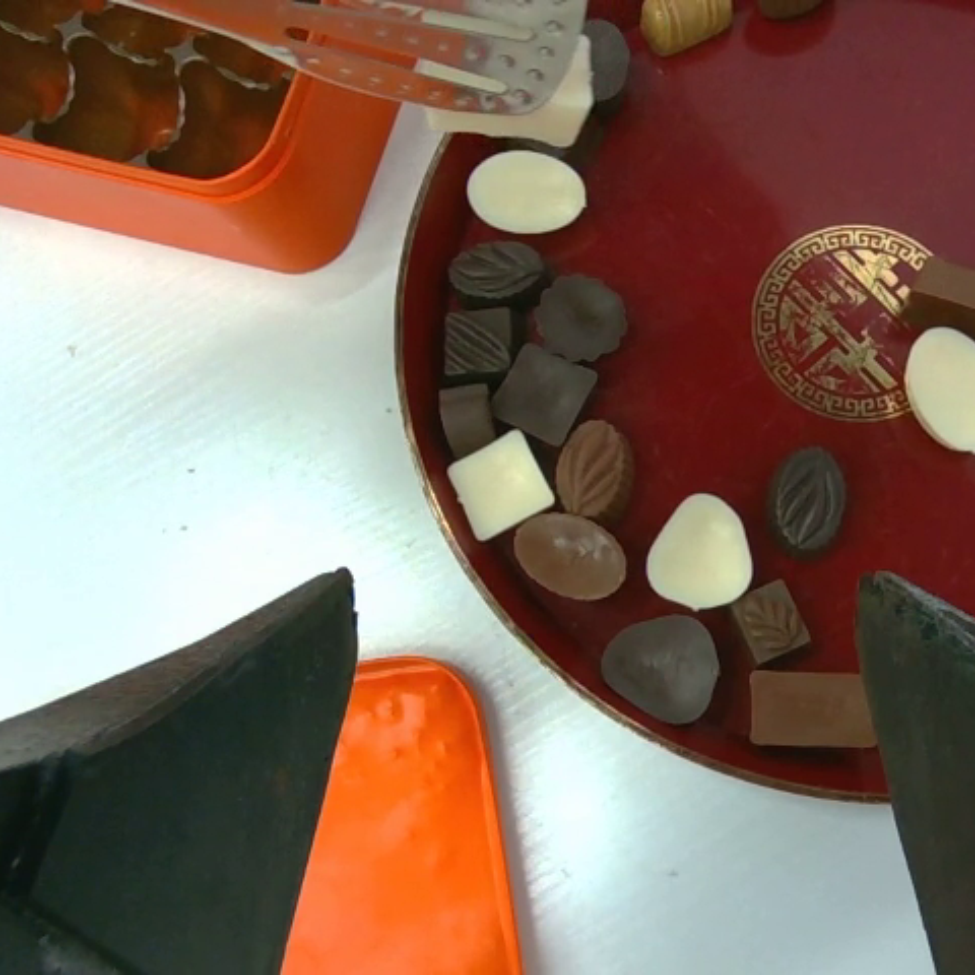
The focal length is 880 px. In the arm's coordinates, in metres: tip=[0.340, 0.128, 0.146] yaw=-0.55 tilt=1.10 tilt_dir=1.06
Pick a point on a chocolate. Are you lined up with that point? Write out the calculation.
Chocolate: pixel (661, 655)
Spot straight below the gripper: (633, 629)
Offset right in the image ≈ 0.008 m
Offset up in the image ≈ -0.008 m
Image right, in the arm's axes = (cos(yaw), sin(yaw)) = (cos(-0.55), sin(-0.55)) = (0.853, -0.523)
Image up, in the arm's axes = (-sin(yaw), cos(yaw)) = (0.523, 0.853)
Move = offset right * image right + offset up * image up = 0.008 * (0.853, -0.523) + (-0.008) * (0.523, 0.853) = (0.003, -0.011) m
Goal = tip + move = (0.340, 0.128) + (0.003, -0.011) = (0.343, 0.117) m
Length of the move = sqrt(0.003^2 + (-0.011)^2) = 0.011 m
Lined up (within 0.02 m)? 0.011 < 0.02, so yes
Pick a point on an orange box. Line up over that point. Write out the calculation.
Orange box: pixel (271, 218)
Spot straight below the gripper: (633, 629)
Offset right in the image ≈ -0.118 m
Offset up in the image ≈ 0.133 m
Image right, in the arm's axes = (cos(yaw), sin(yaw)) = (cos(-0.55), sin(-0.55)) = (0.853, -0.523)
Image up, in the arm's axes = (-sin(yaw), cos(yaw)) = (0.523, 0.853)
Move = offset right * image right + offset up * image up = -0.118 * (0.853, -0.523) + 0.133 * (0.523, 0.853) = (-0.031, 0.175) m
Goal = tip + move = (0.340, 0.128) + (-0.031, 0.175) = (0.309, 0.303) m
Length of the move = sqrt((-0.031)^2 + 0.175^2) = 0.178 m
Lined up before moving (within 0.02 m)? 0.178 >= 0.02, so no
